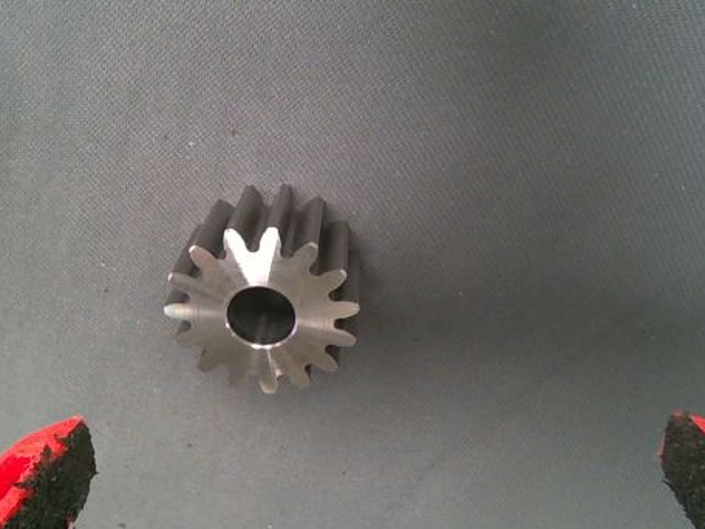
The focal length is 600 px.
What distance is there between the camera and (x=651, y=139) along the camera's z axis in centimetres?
13.5

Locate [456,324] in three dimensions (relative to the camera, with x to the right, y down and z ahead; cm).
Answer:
(2.7, 1.6, 15.7)

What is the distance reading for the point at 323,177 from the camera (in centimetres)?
13.9

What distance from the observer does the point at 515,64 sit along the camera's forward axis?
128mm

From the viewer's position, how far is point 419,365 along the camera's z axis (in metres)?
0.163

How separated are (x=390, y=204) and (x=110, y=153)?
6.6cm

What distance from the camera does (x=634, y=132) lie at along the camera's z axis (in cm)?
13.5

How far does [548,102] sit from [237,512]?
0.503ft

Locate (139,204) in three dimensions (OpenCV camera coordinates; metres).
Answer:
(-0.051, -0.014, 0.142)

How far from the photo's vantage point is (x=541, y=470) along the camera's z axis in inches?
7.10

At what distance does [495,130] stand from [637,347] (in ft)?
0.238

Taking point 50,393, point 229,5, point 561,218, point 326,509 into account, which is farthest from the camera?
point 326,509

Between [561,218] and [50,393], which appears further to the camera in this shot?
[50,393]

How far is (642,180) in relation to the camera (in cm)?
14.0

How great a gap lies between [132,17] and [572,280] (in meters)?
0.118

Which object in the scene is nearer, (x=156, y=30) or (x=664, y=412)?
(x=156, y=30)

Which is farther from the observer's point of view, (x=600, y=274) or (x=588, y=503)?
(x=588, y=503)

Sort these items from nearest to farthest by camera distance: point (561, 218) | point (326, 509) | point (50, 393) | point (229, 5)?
point (229, 5)
point (561, 218)
point (50, 393)
point (326, 509)

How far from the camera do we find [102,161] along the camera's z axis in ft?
0.451

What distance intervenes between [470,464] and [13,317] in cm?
13.8

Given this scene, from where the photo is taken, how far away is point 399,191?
14.1cm

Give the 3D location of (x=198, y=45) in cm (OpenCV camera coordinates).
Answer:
(-3.2, -4.6, 12.6)

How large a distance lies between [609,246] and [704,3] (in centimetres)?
5.4
